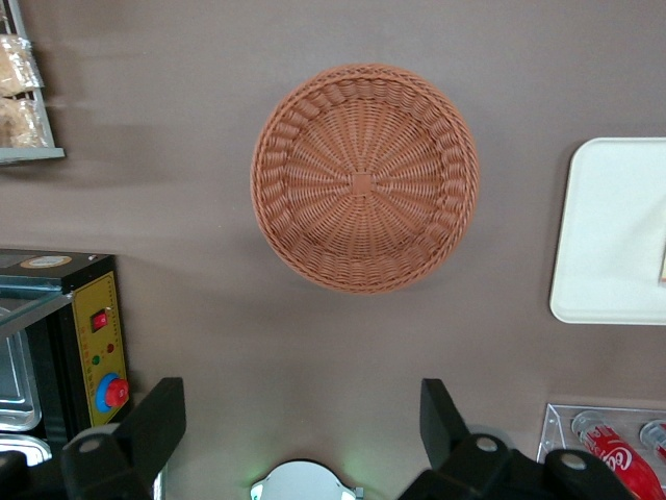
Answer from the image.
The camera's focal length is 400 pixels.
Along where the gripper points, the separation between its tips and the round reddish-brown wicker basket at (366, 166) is 41.5 centimeters.
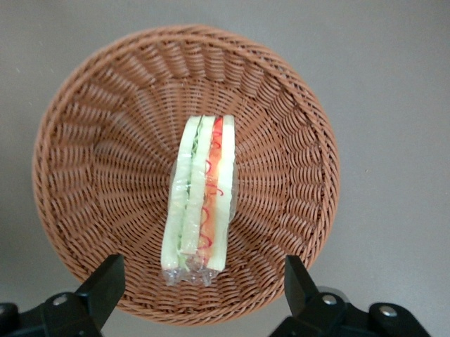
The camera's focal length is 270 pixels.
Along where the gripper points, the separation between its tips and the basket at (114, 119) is 14.6 centimeters.
